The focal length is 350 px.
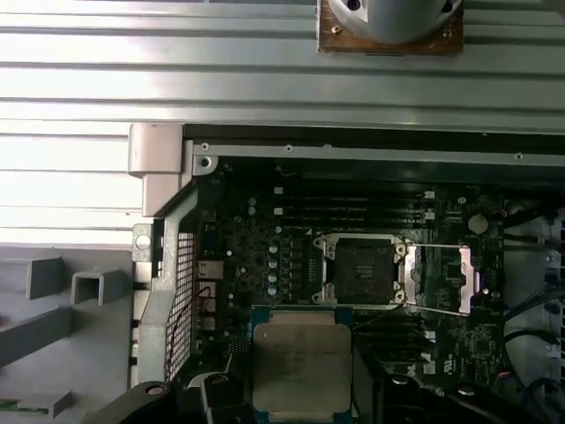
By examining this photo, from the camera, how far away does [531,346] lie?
359 mm

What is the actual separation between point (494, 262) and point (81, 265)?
42.9 centimetres

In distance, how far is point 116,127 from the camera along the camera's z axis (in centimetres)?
38.2

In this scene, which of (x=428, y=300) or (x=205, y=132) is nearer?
(x=205, y=132)

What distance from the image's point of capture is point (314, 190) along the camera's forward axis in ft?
1.161

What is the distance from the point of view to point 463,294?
304mm

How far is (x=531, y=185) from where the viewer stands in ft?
1.147

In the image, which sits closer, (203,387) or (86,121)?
(203,387)

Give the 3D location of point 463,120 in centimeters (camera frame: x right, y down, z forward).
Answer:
(20.0, -10.4, 38.2)

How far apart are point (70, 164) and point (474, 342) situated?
0.464 metres

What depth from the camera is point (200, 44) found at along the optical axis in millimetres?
386

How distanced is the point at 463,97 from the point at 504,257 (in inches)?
7.01

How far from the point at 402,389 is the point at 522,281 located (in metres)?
0.337

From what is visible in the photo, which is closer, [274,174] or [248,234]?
[274,174]

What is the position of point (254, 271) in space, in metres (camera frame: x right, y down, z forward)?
(-0.026, 0.056, 0.352)

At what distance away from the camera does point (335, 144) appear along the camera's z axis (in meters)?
0.207

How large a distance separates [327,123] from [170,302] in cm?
25.7

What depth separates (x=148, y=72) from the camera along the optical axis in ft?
1.262

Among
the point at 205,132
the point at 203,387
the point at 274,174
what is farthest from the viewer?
the point at 274,174

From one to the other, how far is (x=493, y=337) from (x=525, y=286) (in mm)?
66

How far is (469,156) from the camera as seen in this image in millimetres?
207

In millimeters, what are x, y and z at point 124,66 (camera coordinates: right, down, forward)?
(-173, -165, 385)

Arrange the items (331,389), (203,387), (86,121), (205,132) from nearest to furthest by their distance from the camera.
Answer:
1. (203,387)
2. (331,389)
3. (205,132)
4. (86,121)
